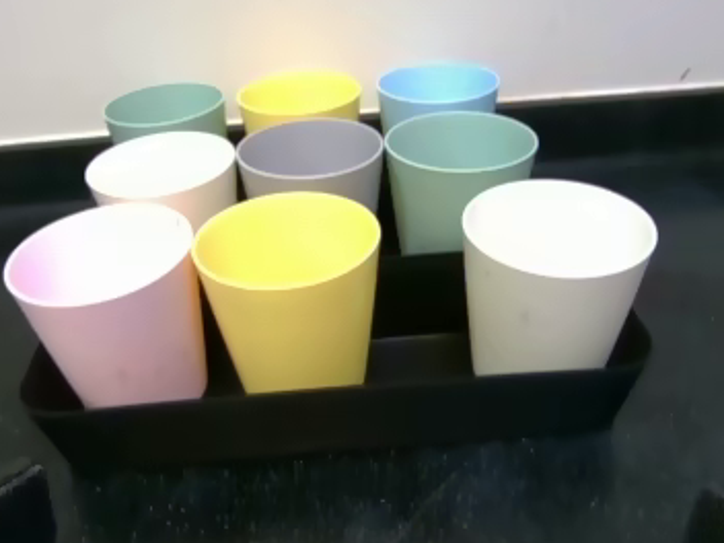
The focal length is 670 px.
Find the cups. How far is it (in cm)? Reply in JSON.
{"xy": [307, 245], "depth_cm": 30.1}
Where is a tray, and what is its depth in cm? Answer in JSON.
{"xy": [348, 400], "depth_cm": 26.6}
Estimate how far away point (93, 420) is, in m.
0.266
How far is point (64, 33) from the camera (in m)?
0.429
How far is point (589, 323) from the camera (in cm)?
25.1
